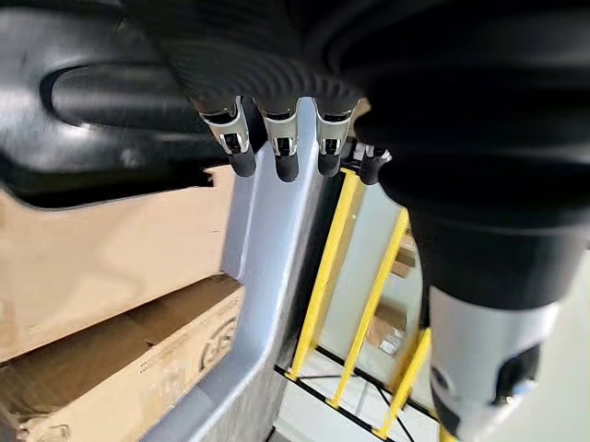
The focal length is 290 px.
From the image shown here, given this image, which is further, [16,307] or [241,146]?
[16,307]

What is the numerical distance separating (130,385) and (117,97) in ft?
0.961

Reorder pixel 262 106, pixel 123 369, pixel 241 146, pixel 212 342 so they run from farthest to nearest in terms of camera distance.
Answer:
pixel 212 342
pixel 123 369
pixel 241 146
pixel 262 106

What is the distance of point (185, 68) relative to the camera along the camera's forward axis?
81mm

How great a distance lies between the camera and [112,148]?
0.816ft

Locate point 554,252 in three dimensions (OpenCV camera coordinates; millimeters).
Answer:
(43, 3, 50)

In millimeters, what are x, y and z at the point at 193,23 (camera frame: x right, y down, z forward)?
(-24, -47, 64)

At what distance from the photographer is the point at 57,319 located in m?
0.273

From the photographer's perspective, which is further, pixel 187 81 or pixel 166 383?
pixel 166 383

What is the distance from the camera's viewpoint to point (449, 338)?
6.6 cm

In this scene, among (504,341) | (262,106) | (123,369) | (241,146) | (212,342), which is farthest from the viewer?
(212,342)

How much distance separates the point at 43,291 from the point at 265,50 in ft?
0.979

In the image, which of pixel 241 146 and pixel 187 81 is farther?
pixel 241 146

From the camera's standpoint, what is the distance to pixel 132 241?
0.294 meters

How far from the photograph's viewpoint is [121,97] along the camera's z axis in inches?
9.38

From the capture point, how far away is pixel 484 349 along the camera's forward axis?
61 millimetres

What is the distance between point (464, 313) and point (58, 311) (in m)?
0.340

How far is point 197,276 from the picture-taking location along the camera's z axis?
413 millimetres

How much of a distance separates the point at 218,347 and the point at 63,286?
25.4 centimetres

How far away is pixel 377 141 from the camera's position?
0.063 metres

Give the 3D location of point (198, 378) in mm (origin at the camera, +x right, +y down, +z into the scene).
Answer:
(-159, 219, 447)

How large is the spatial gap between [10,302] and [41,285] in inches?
0.89

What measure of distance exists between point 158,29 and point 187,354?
1.335 feet
